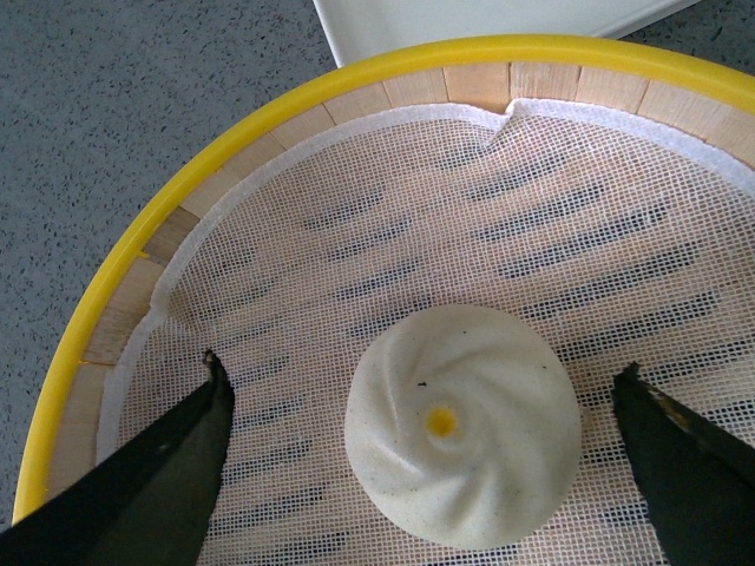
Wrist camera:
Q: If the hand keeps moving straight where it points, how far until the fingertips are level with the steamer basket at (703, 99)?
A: 3.8 cm.
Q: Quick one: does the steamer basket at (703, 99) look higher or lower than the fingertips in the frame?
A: Higher.
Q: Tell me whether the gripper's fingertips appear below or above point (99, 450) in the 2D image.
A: Above.
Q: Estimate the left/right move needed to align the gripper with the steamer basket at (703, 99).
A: 6.7 cm to the right.
